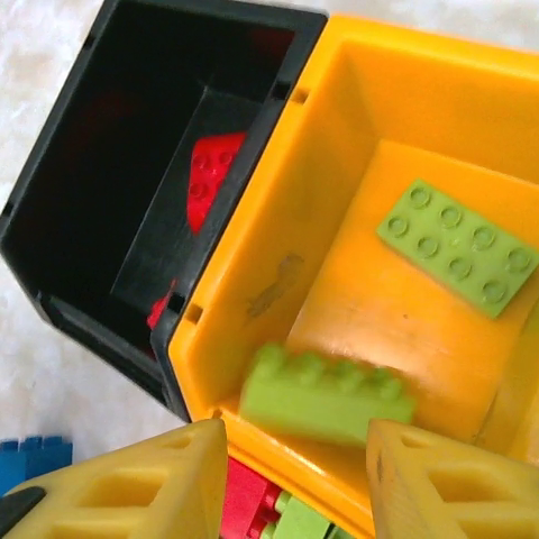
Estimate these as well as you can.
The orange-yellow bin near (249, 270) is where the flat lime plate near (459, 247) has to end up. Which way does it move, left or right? Left.
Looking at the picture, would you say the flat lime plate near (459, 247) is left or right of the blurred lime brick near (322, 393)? Right.
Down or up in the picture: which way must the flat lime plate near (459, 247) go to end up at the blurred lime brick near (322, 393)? Down.
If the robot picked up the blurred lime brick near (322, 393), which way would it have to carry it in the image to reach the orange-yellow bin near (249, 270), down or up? Up.
